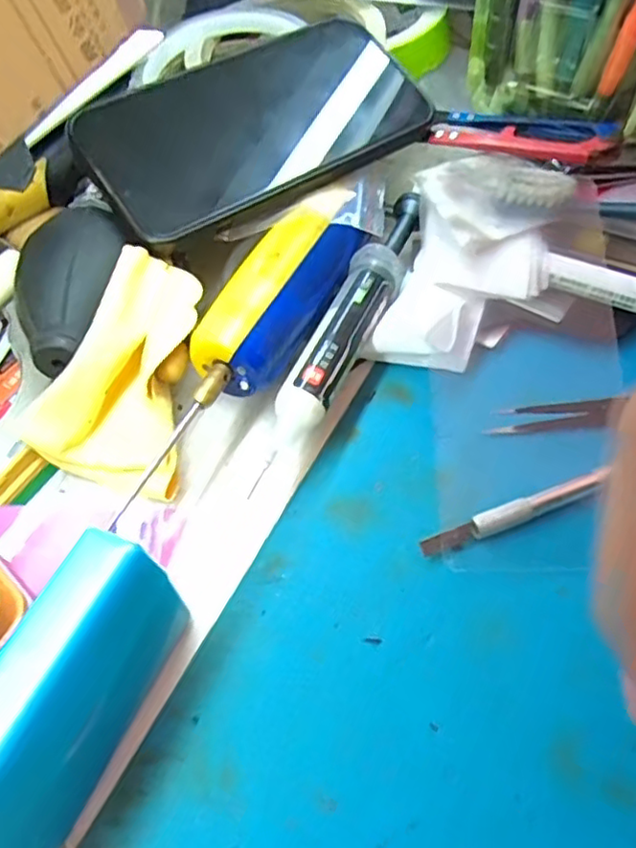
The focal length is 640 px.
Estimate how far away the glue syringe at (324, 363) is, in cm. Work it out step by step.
Edge pixels: (417, 194), (249, 496)
True size across the line of sight: about 13.4 cm
Apparent size = sqrt((417 - 249)^2 + (496 - 194)^2) = 346 px
Depth = focal length * true size / apparent size = 640 * 13.4 / 346 = 24.8 cm
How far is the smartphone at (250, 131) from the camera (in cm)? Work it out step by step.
Edge pixels: (98, 189), (409, 78)
True size across the line of sight: about 13.9 cm
Apparent size = sqrt((409 - 98)^2 + (189 - 78)^2) = 330 px
Depth = focal length * true size / apparent size = 640 * 13.9 / 330 = 27.0 cm
